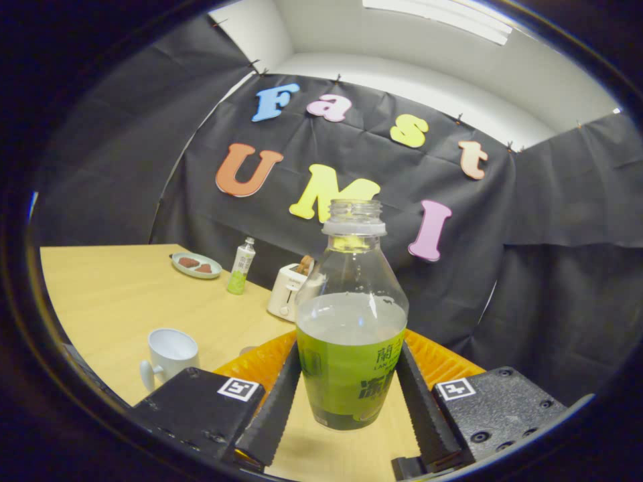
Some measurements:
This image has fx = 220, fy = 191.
**How far does the camera sit from the open bottle at column 351, row 314, in cm?**
9.4 cm

**Could you work out the distance between point column 469, row 214 and the open bottle at column 351, row 314, in cm?**
103.4 cm

**Which is at a greater distance from the camera, point column 503, row 153 or point column 319, row 296?**
Point column 503, row 153

**From where this photo was taken, how far away is point column 469, row 214, in cm?**
84.7 cm

**Check the photo: how much farther is point column 417, row 241 than point column 319, row 297, in cm?**
77.3 cm

**What's the length of the vector from point column 477, row 315 to point column 319, row 297, in cm?**
108.2 cm

**From point column 319, row 296, how far is point column 503, row 153, in cm?**
145.8 cm

**Depth to point column 477, row 315, please. In cm, please.**
78.5 cm

